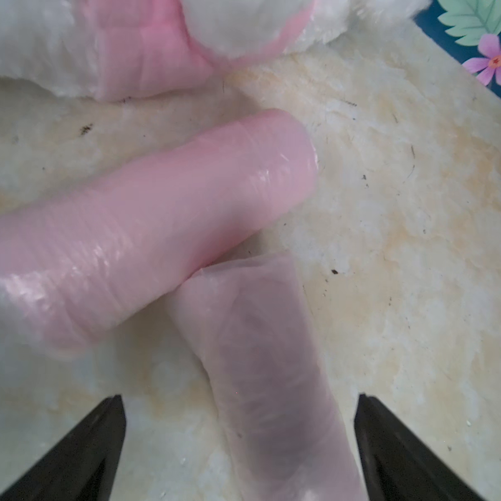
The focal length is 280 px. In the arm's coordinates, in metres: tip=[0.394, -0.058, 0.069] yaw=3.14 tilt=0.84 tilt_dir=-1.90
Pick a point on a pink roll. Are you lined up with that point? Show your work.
Pink roll: at (270, 368)
Spot straight below the gripper: (234, 404)
Gap right in the image ≈ 0.012 m
Gap up in the image ≈ 0.012 m
Image right, in the arm's axes = (cos(yaw), sin(yaw)) = (cos(3.14), sin(3.14)) = (-1.000, 0.002)
Image up, in the arm's axes = (-sin(yaw), cos(yaw)) = (-0.002, -1.000)
Move = gap right × image right + gap up × image up = 0.012 × (-1.000, 0.002) + 0.012 × (-0.002, -1.000) = (-0.012, -0.012) m
Goal = tip + move = (0.394, -0.058) + (-0.012, -0.012) = (0.382, -0.070) m
Length of the move = √((-0.012)² + (-0.012)²) = 0.017 m
Lined up (within 0.02 m)? 0.017 < 0.02, so yes
